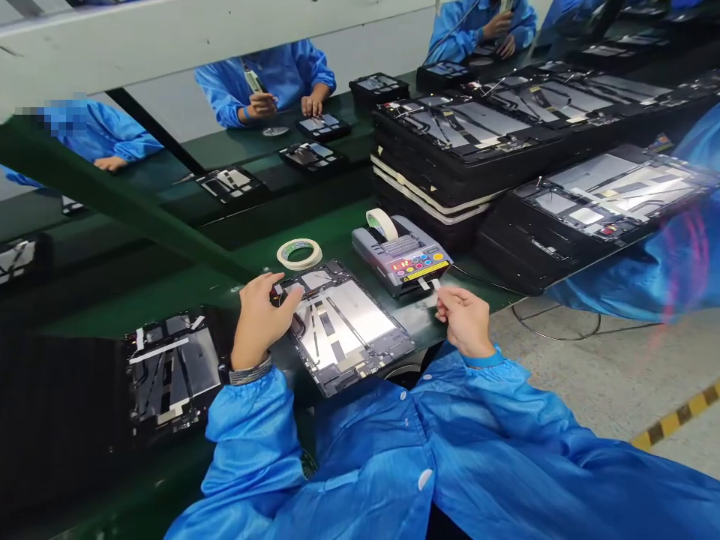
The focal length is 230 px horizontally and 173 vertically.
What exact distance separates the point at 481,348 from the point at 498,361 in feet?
0.114

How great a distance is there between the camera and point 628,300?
62.4 centimetres

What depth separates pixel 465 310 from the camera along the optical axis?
1.120 feet

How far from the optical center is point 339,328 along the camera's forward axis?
35.9cm

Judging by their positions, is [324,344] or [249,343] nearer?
[249,343]

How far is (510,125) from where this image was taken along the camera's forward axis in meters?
0.312

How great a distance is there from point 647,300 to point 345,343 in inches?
32.64

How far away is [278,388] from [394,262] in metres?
0.281

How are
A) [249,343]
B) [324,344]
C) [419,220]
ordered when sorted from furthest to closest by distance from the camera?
[419,220] → [324,344] → [249,343]

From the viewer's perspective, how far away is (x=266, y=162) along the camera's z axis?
83.8 cm

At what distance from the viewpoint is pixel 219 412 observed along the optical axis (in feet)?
0.940

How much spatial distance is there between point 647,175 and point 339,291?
496mm

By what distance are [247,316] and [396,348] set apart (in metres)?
0.210

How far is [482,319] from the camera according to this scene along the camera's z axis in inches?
13.28

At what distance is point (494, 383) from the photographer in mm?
316

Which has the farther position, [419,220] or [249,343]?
[419,220]

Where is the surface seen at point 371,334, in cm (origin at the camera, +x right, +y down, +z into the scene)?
(1.8, 12.5, 34.5)

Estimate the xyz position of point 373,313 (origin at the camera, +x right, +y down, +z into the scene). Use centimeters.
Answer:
(2.1, 8.9, 36.4)

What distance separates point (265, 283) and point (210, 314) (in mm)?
195

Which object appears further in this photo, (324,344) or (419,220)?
(419,220)

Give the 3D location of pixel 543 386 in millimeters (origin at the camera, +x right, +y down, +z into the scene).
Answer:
(764, 639, 933)

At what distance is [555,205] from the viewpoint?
0.305 metres

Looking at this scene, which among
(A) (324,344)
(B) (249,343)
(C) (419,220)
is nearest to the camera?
(B) (249,343)
